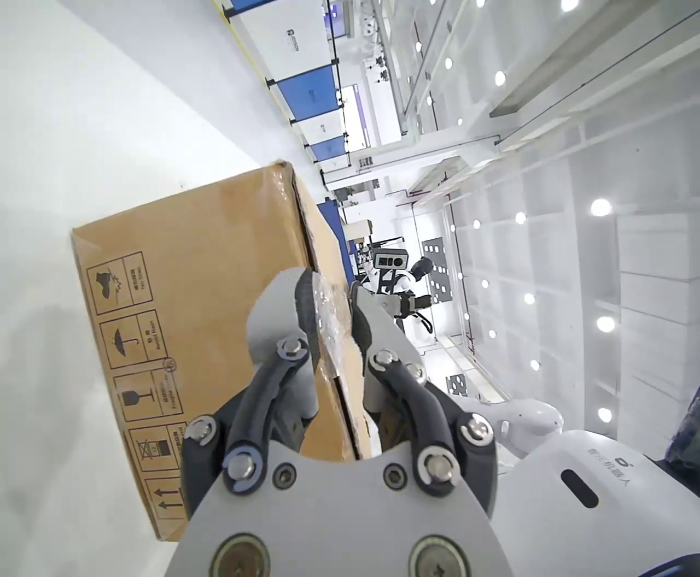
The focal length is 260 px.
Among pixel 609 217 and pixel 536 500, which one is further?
pixel 609 217

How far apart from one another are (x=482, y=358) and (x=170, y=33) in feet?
34.92

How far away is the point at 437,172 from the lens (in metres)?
8.61

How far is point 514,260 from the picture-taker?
718.1 centimetres

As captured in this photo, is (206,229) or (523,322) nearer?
(206,229)

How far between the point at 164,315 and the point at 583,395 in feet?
28.52

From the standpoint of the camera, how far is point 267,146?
332.8 cm

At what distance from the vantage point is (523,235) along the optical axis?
6.70m

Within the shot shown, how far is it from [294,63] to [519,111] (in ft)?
17.90

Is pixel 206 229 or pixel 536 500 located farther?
pixel 536 500

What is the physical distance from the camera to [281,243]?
15.8 cm

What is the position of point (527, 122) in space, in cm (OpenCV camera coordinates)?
(424.8, -392.5, 563.5)

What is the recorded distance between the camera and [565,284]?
5.92 meters

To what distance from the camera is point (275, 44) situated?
3.18m

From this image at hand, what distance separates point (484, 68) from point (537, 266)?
186.88 inches

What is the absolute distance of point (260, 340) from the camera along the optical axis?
9.4 cm

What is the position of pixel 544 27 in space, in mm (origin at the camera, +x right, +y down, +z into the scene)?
(3396, -4458, 3809)

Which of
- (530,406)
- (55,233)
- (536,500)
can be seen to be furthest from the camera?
(530,406)

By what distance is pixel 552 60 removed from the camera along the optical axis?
4226 mm

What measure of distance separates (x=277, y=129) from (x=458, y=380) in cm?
938.2

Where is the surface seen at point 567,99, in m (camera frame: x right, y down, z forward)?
(4.261, -3.686, 4.492)

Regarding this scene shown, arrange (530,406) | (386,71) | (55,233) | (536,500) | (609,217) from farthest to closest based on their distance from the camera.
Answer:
(386,71) → (609,217) → (530,406) → (536,500) → (55,233)

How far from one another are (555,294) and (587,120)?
376.6 cm
